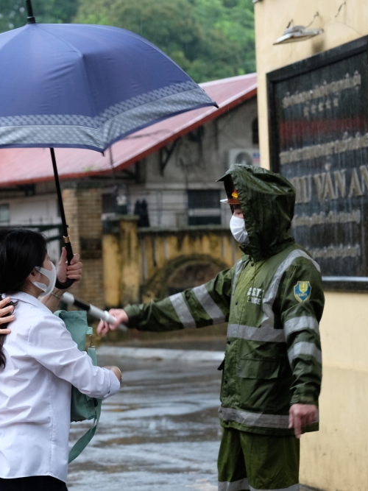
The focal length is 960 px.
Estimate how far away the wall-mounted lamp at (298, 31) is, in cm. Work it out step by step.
Opposite edges: (276, 39), (323, 31)
Real span: about 32.0 cm
Apparent span = sqrt((323 - 276)^2 + (39 - 31)^2) = 48 px
Depth = focal length * real span / apparent span = 960 * 32.0 / 48 = 640.0 cm
